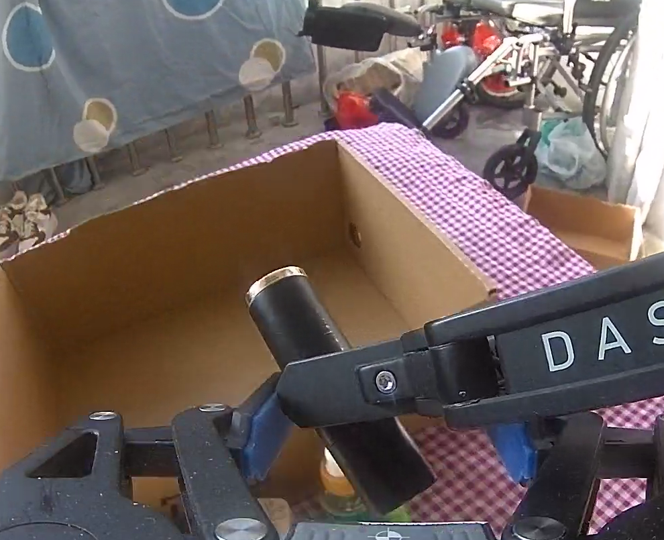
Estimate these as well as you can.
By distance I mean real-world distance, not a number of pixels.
measured distance point (227, 129) to point (544, 150) ... 3.4ft
measured distance point (607, 80) to point (85, 67) ... 4.9ft
measured distance point (56, 174) to point (292, 390) ... 5.4ft
which farther point (292, 390) or point (607, 80) ... point (607, 80)
less depth (point (466, 506) vs point (544, 150)) ... point (466, 506)
